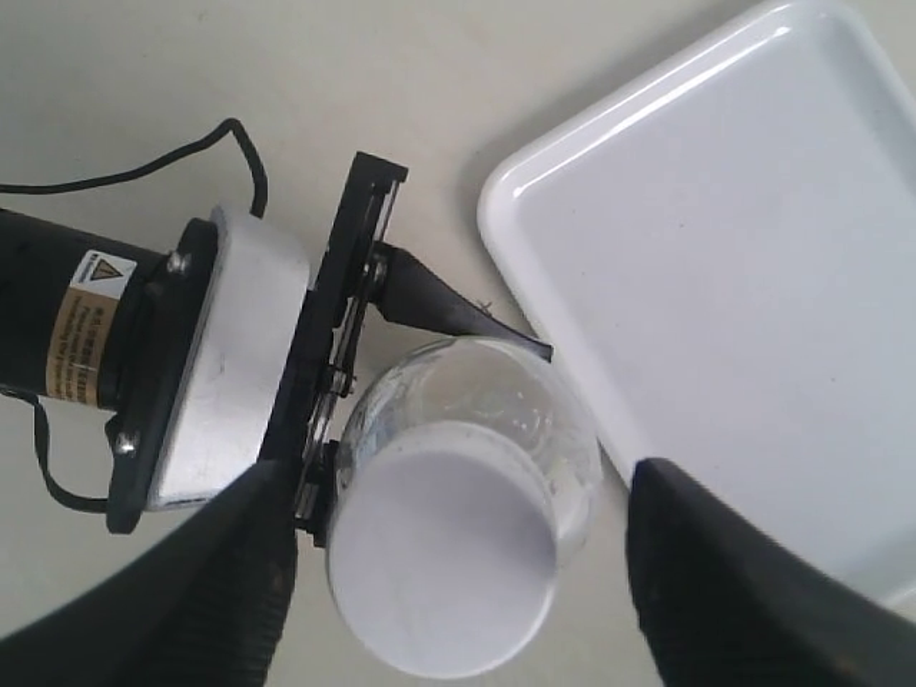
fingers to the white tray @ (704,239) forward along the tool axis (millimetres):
223
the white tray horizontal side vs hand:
right
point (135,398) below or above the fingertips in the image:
above
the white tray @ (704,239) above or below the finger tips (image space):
above
